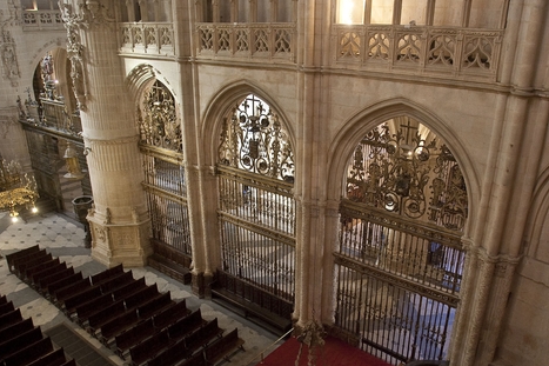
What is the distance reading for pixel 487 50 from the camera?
7831mm

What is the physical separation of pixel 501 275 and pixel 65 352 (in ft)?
35.4

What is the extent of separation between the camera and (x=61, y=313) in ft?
45.8

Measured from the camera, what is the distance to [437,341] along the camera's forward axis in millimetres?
10038

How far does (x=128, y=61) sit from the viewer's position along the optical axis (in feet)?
47.4

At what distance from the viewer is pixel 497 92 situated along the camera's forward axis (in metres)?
7.49

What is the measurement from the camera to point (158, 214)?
16.1 m

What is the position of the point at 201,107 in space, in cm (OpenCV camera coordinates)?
(-194, -201, 1264)

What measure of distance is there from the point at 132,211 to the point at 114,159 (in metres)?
1.83

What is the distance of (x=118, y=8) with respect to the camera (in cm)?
1417

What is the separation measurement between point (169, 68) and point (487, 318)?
397 inches

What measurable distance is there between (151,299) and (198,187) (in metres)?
3.44

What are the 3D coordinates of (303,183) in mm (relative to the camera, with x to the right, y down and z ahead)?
(680, 6, 10620)

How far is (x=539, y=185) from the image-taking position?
297 inches

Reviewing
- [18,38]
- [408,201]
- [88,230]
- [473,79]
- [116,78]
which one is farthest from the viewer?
[18,38]

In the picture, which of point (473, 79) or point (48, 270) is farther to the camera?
point (48, 270)

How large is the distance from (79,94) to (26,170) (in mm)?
9194

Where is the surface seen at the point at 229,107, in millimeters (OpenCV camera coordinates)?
(-1165, -1971, 12370)

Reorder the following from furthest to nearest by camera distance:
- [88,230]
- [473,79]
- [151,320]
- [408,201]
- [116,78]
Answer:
1. [88,230]
2. [116,78]
3. [151,320]
4. [408,201]
5. [473,79]

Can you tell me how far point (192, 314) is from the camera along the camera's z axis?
12217 millimetres

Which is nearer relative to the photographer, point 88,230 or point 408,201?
point 408,201

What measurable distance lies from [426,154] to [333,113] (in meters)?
2.17

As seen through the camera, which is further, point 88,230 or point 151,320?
point 88,230
